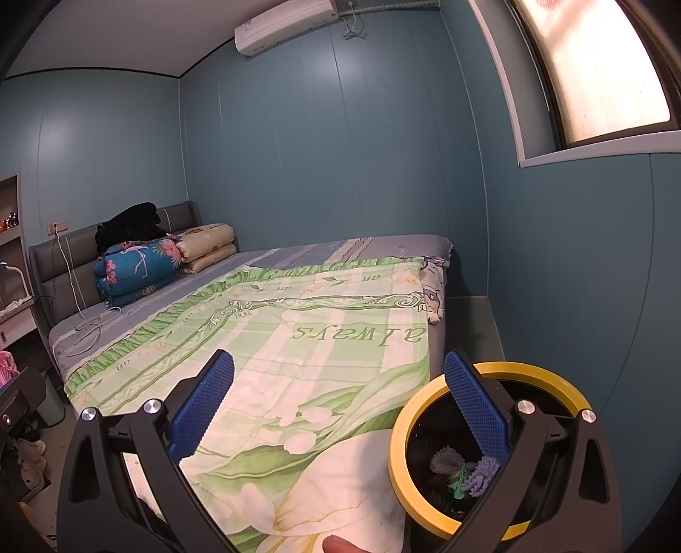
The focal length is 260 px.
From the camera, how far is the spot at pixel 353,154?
1.70 meters
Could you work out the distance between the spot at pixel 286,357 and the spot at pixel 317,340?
0.09 meters
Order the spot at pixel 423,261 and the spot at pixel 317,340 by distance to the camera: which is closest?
the spot at pixel 317,340
